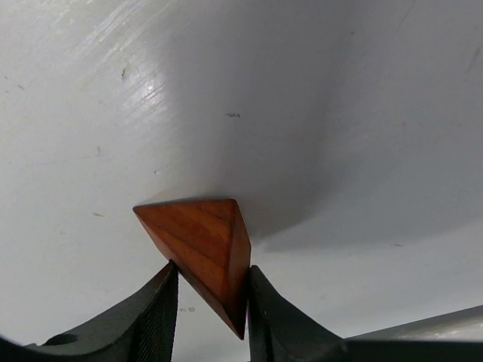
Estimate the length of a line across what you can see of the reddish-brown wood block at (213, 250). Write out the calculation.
Real size ≈ 3.1 cm
Edges: (184, 277), (244, 223)
Size in the image = √((244 - 184)² + (277 - 223)²) = 81 px
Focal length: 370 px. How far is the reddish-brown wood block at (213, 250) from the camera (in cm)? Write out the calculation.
Distance from the camera = focal length × real size / size in the image = 370 × 3.1 / 81 = 14.2 cm
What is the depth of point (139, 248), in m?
0.16
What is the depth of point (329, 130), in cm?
11.2
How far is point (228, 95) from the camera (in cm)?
10.5
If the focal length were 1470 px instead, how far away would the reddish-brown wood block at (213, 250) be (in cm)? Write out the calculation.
Distance from the camera = focal length × real size / size in the image = 1470 × 3.1 / 81 = 56.3 cm
